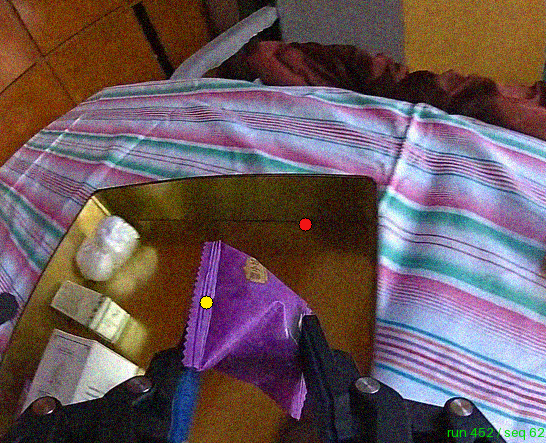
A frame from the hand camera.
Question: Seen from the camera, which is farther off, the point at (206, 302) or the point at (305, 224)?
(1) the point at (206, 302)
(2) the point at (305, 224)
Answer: 2

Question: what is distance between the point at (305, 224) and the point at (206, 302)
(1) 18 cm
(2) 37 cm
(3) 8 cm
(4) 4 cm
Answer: 1

